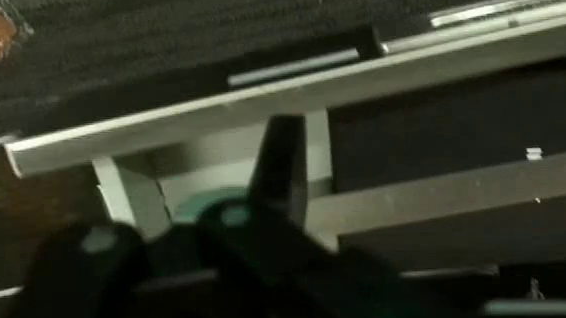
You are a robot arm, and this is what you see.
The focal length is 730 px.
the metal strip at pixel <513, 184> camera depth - 420 mm
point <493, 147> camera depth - 411 mm
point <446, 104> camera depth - 399 mm
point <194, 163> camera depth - 452 mm
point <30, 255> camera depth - 750 mm
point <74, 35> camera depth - 1413 mm
